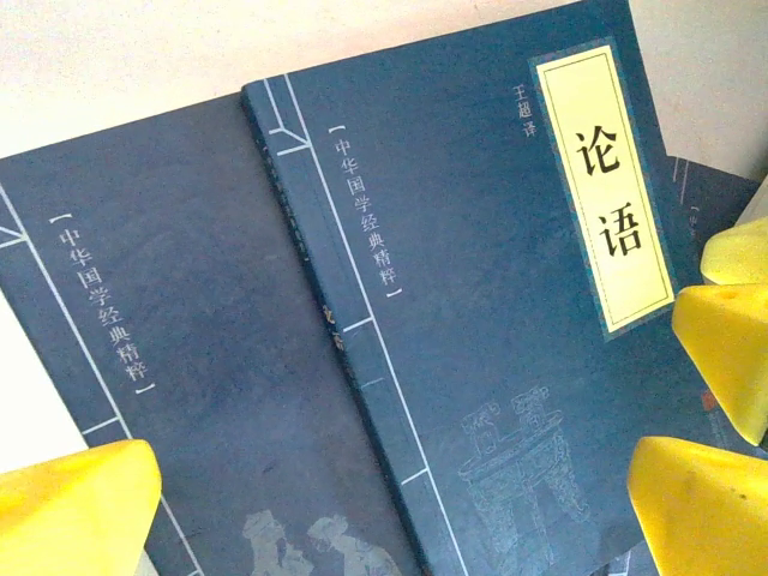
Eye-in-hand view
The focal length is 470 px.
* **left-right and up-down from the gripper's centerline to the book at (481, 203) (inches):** 1.1 to the right / 1.3 up
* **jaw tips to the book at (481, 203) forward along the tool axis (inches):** 2.7
